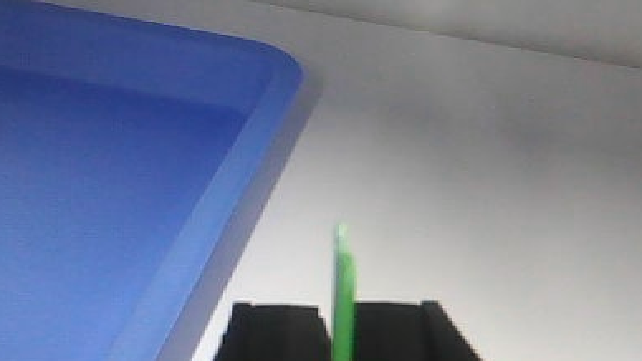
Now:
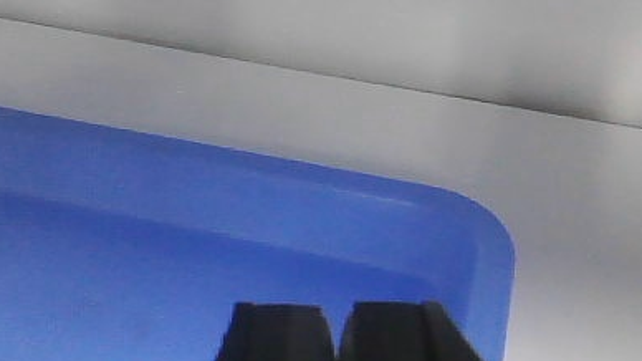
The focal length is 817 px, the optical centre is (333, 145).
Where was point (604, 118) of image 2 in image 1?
[412, 27]
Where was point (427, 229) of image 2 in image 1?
[238, 68]
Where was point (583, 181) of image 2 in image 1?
[382, 62]
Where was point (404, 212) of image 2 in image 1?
[220, 56]
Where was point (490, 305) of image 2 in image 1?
[273, 105]
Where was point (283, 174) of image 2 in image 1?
[124, 26]
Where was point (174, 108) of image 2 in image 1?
[43, 1]
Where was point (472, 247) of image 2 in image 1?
[269, 76]
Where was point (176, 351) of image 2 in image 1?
[21, 144]
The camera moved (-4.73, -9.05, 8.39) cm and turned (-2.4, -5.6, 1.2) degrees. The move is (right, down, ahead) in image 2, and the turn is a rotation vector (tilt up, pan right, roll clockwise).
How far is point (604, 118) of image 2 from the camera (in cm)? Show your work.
Same point in image 1: (412, 27)
Lens distortion: small
Without the rotation = (412, 27) rotated by (2.4, 5.6, -1.2) degrees = (492, -13)
Disparity in y = -13 − 118 = -131 px
Pixels from centre = -13 − 145 = -158 px
Depth = (focal length × move down − pixels from centre × move ahead) ÷ disparity = (817 × (-9.05) − (-158) × 8.39) ÷ (-131) = (-7393.85 − (-1325.62)) ÷ (-131) = -6068.23 ÷ (-131) = 46.3 cm
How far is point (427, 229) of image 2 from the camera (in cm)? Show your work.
Same point in image 1: (238, 68)
Lens distortion: small
Without the rotation = (238, 68) rotated by (2.4, 5.6, -1.2) degrees = (316, 35)
Disparity in y = 35 − 229 = -194 px
Pixels from centre = 35 − 145 = -110 px
Depth = (focal length × move down − pixels from centre × move ahead) ÷ disparity = (817 × (-9.05) − (-110) × 8.39) ÷ (-194) = (-7393.85 − (-922.9)) ÷ (-194) = -6470.95 ÷ (-194) = 33.4 cm
